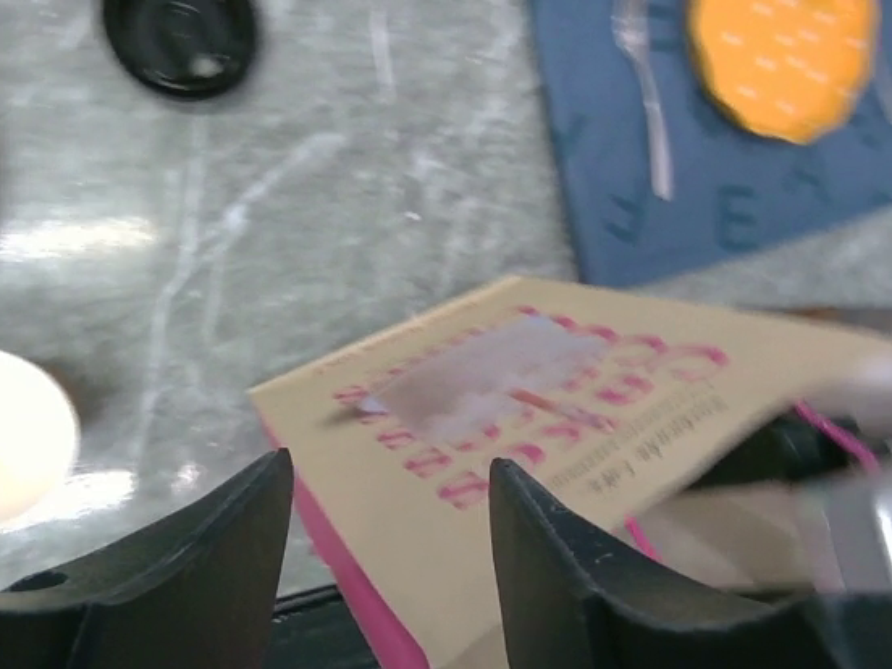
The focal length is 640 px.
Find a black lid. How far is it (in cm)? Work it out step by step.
Pixel: (188, 49)
Edges: (113, 50), (256, 50)
Size in the image = 256 - 113 = 143 px
Real size ≈ 8.0 cm
Depth = focal length × real size / size in the image = 640 × 8.0 / 143 = 35.8 cm
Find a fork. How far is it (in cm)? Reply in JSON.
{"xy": [631, 33], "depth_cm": 48.3}
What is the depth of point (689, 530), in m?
0.34
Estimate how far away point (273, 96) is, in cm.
40.6
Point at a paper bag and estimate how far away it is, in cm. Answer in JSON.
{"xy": [616, 469], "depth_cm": 19.9}
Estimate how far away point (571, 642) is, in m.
0.07
